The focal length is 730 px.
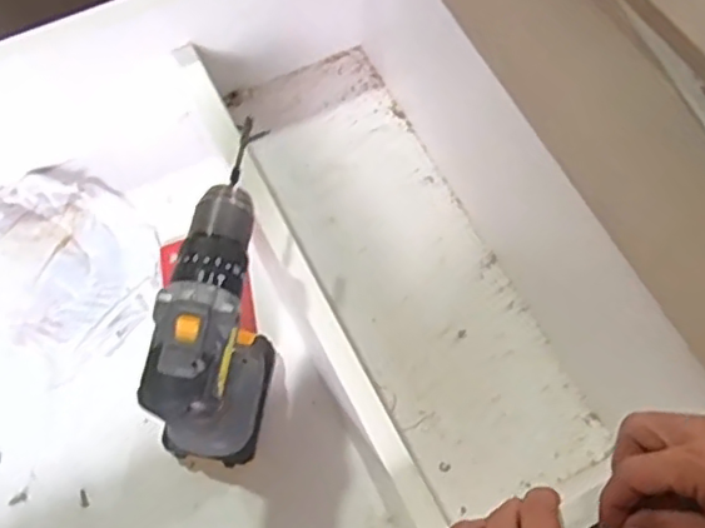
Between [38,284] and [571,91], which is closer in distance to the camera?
[571,91]

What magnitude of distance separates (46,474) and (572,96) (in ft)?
1.733

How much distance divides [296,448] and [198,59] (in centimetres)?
35.8

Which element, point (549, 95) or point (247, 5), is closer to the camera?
point (549, 95)

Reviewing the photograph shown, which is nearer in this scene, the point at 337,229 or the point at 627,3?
the point at 627,3

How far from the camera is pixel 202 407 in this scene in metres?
0.439

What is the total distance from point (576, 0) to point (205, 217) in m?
0.360

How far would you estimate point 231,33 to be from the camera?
0.677 meters

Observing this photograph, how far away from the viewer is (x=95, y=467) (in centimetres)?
61.4

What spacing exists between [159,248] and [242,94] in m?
0.188

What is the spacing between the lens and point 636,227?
1.740 ft

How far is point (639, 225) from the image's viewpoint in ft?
1.741

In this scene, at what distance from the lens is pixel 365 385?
21.94 inches

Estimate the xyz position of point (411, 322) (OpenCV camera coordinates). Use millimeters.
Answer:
(56, 55, 695)

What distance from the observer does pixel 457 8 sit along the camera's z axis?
59.1cm

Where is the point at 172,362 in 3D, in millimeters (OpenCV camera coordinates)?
(-109, 60, 436)

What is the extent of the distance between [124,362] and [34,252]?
135 millimetres

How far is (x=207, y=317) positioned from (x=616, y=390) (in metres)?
0.392

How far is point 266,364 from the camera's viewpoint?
2.025ft

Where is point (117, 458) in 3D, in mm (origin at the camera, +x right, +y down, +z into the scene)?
(-203, 168, 618)

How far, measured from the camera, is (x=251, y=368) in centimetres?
59.8
